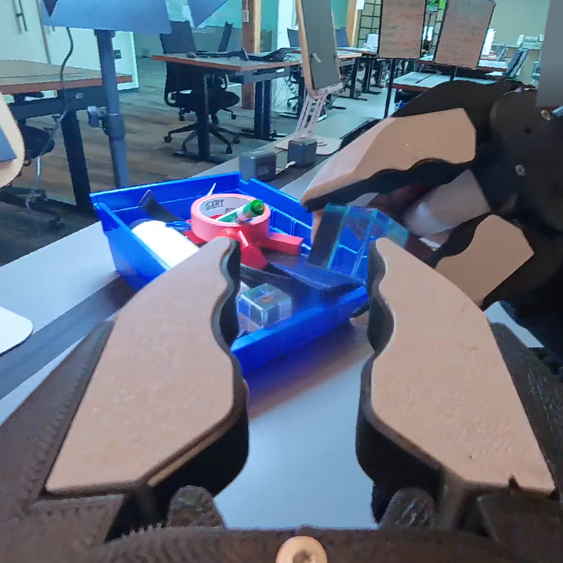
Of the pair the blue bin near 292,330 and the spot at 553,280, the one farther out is the blue bin near 292,330.
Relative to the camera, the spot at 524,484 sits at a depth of 2.4 inches.
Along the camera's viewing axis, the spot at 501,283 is 6.9 inches out.
